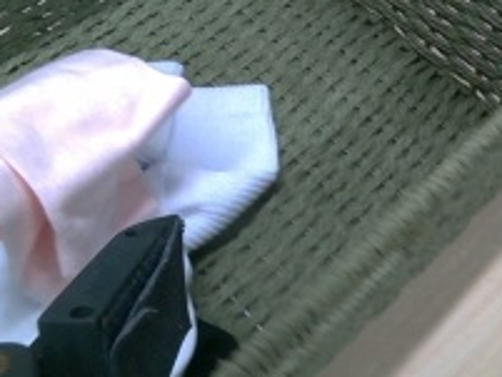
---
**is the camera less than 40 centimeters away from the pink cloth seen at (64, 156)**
Yep.

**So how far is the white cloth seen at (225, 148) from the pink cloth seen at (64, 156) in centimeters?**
Roughly 9.5 centimeters.

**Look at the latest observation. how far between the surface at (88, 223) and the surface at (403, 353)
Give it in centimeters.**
Roughly 14.9 centimeters.

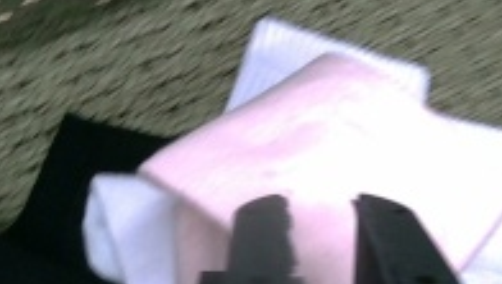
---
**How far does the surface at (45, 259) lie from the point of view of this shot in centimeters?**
Roughly 16.7 centimeters.

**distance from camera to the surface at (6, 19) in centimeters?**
Roughly 20.7 centimeters.

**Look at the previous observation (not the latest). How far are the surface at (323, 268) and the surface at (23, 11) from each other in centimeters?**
Roughly 22.3 centimeters.

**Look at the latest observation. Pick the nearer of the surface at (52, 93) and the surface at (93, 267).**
The surface at (93, 267).

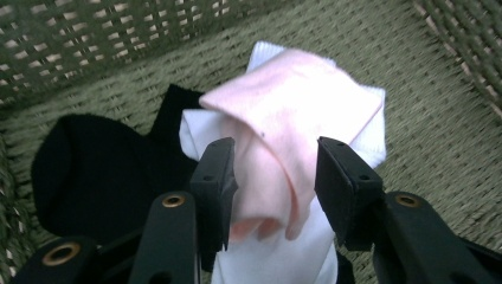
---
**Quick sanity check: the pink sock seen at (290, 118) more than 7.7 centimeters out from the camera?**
Yep.

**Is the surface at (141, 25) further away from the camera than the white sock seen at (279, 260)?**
Yep.

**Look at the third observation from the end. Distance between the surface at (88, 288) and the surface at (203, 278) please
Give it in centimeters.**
Roughly 18.0 centimeters.

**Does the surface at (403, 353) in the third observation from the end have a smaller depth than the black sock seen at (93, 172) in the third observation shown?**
Nope.

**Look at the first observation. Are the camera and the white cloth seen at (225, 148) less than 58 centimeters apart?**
Yep.

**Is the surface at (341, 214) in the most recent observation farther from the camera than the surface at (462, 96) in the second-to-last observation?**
Nope.

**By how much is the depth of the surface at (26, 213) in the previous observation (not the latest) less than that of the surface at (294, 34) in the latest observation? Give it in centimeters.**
5.0 centimeters.

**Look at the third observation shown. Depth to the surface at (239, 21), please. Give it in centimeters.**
Roughly 22.8 centimeters.

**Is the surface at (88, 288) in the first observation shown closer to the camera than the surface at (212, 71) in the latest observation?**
Yep.

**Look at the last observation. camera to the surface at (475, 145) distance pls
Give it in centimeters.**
Roughly 22.5 centimeters.

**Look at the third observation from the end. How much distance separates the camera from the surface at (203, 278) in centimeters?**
Roughly 25.5 centimeters.

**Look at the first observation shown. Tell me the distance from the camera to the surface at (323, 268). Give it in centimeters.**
Roughly 25.8 centimeters.

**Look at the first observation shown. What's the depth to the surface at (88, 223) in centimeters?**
Roughly 21.5 centimeters.

